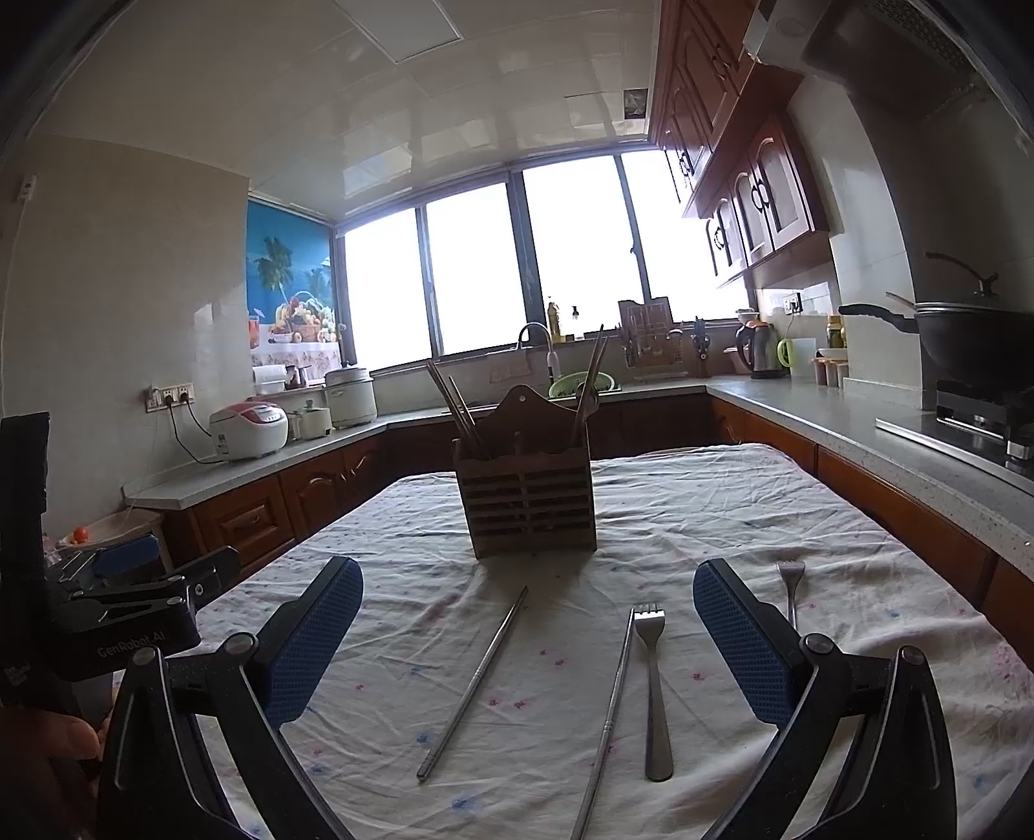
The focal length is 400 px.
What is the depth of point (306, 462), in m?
1.281
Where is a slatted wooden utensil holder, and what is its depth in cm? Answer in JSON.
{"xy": [529, 497], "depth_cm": 42.7}
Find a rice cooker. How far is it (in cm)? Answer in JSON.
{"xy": [245, 430], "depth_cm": 119.6}
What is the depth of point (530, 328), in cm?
220.6
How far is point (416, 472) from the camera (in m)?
1.817
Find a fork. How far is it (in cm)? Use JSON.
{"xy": [647, 616], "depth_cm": 26.9}
